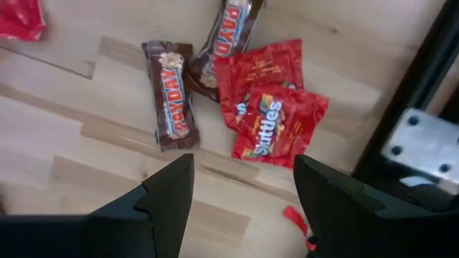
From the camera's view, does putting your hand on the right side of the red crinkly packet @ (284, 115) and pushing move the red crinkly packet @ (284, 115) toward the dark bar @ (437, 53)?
no
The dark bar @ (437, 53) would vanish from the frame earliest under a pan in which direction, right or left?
left
